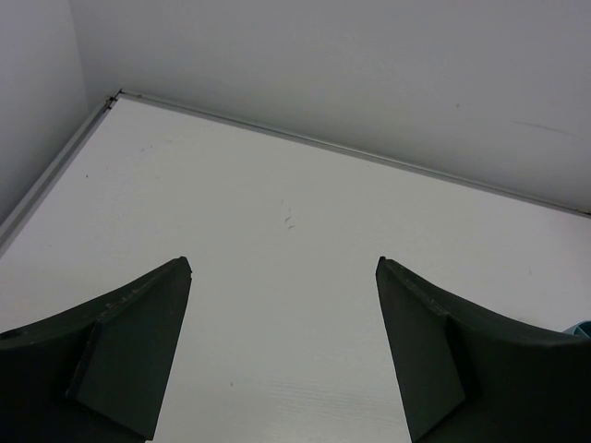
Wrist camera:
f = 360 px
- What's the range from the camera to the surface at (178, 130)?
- ~673 mm
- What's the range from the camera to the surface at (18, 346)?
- ~62 mm
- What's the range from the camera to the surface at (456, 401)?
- ~78 mm
